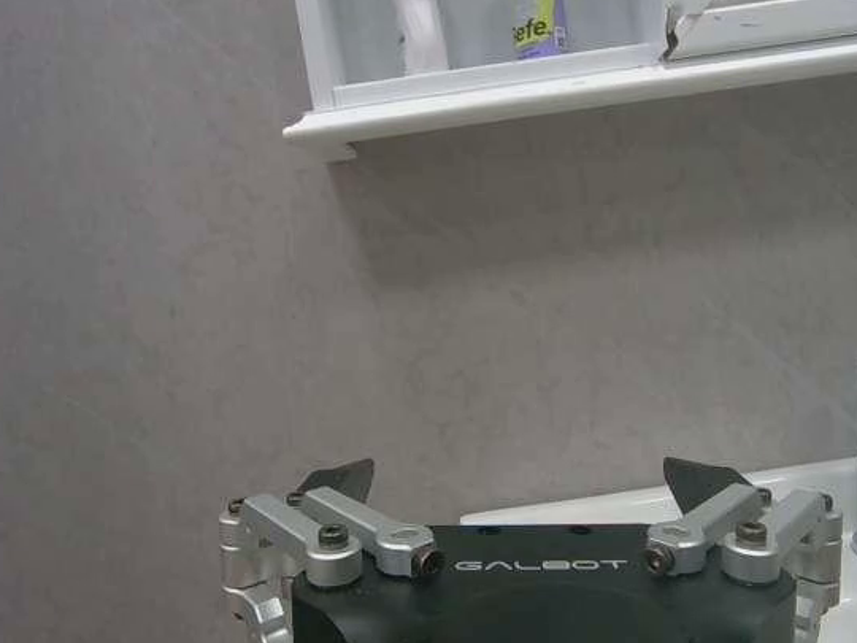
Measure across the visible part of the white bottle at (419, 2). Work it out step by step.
True span ≈ 3.2 cm
Endpoints: (396, 7), (435, 0)
Apparent span = √((435 - 396)² + (7 - 0)²) = 40 px
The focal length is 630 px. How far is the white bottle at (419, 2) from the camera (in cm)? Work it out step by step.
Depth = focal length · true span / apparent span = 630 · 3.2 / 40 = 50.4 cm
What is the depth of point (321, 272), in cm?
60.6
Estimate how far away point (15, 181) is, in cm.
58.8
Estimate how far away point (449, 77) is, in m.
0.486
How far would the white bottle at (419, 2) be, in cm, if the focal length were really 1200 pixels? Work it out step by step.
Depth = focal length · true span / apparent span = 1200 · 3.2 / 40 = 96.0 cm
